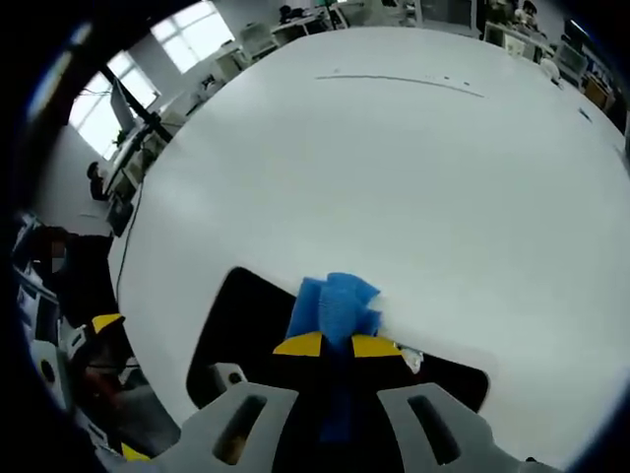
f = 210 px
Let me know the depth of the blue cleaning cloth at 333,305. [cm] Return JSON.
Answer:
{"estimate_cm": 10.8}
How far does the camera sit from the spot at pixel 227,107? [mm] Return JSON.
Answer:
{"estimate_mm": 379}
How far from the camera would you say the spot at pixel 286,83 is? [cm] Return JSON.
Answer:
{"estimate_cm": 33.6}
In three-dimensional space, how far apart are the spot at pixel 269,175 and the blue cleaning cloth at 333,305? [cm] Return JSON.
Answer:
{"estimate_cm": 16.9}
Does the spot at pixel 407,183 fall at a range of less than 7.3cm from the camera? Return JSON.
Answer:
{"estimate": false}
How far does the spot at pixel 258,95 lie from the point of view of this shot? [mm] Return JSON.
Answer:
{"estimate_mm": 351}
